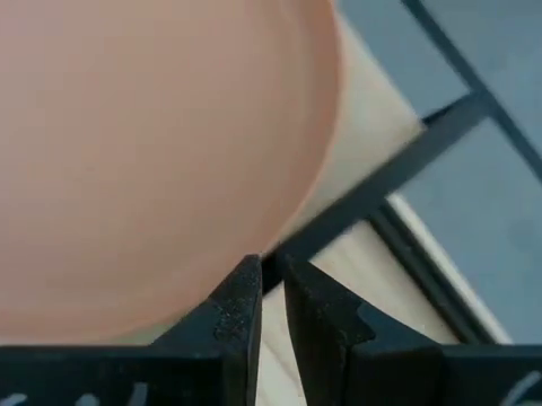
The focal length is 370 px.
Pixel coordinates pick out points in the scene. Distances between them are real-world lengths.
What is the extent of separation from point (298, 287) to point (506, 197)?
1.414 m

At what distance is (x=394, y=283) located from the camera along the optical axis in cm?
32.1

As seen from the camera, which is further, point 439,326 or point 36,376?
point 439,326

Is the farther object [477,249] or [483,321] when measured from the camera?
[477,249]

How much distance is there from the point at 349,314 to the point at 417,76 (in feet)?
4.437

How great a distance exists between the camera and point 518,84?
4.355ft

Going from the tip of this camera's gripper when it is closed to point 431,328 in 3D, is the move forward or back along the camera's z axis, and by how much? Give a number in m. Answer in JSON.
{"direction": "forward", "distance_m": 0.213}

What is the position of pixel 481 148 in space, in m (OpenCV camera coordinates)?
(0.702, -0.183, 1.275)

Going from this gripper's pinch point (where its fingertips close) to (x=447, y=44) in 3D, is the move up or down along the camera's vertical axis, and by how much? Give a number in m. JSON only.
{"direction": "up", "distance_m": 0.558}

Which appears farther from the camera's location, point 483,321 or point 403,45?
point 403,45

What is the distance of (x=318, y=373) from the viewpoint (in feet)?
0.255

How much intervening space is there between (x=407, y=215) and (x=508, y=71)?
1.324m

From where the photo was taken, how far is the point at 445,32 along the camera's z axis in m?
1.294

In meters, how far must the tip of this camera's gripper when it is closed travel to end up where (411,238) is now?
0.232

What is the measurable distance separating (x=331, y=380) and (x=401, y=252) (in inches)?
10.31

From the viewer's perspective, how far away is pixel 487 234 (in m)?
1.243

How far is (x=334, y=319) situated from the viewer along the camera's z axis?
0.225 feet

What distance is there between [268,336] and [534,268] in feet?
4.298

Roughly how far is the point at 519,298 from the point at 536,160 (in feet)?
1.547

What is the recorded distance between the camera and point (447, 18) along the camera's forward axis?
131.1 cm

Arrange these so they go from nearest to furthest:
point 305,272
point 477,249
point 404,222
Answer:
point 305,272, point 404,222, point 477,249

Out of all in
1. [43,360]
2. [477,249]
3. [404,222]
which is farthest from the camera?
[477,249]

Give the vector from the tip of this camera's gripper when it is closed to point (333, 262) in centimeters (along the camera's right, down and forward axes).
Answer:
(5.0, 3.1, 20.2)

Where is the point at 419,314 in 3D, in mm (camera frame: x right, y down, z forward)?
(127, 95, 322)

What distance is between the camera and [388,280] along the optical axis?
0.320 metres

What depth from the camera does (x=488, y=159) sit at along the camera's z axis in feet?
4.182

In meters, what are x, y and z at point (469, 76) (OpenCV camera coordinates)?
(0.668, -0.431, 1.286)
